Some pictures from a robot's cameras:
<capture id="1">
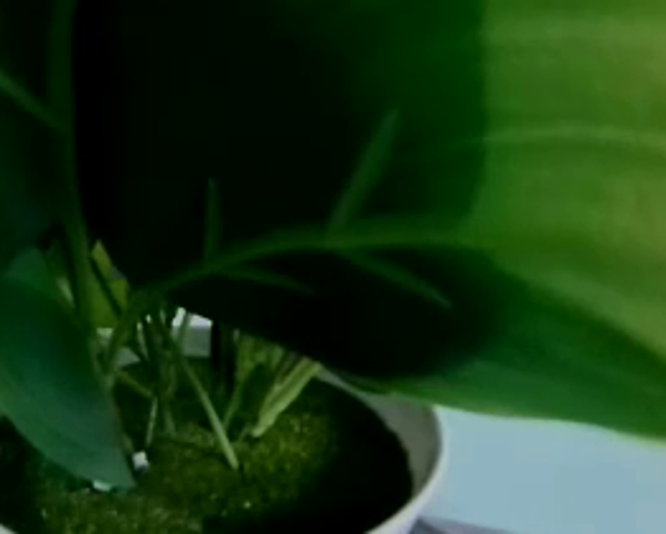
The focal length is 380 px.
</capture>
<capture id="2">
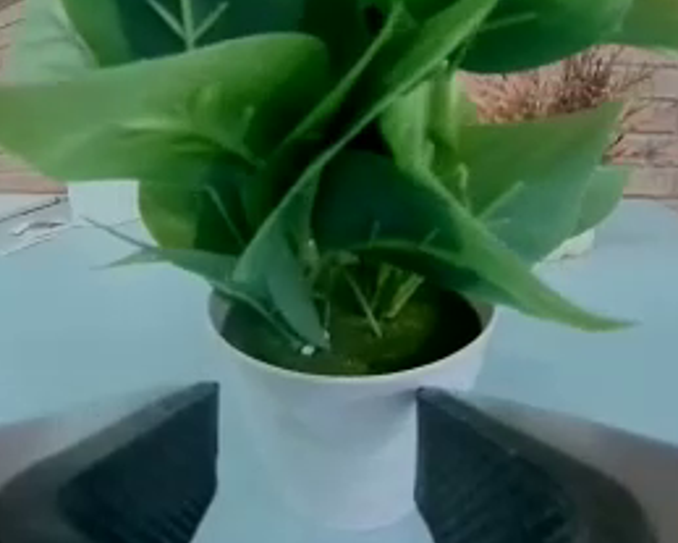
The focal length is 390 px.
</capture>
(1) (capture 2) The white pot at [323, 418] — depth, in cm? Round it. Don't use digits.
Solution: Twelve centimetres
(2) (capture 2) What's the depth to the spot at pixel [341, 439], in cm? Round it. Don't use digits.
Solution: Twelve centimetres
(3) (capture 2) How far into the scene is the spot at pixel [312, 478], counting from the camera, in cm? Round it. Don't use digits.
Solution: Fourteen centimetres
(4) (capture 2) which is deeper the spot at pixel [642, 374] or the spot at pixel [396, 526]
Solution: The spot at pixel [642, 374]
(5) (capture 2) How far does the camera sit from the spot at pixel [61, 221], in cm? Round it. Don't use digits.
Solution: Fifty-eight centimetres
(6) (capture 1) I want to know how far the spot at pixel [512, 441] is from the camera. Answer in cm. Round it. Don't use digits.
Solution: Twenty-five centimetres
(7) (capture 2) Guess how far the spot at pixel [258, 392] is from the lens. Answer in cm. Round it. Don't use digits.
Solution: Thirteen centimetres
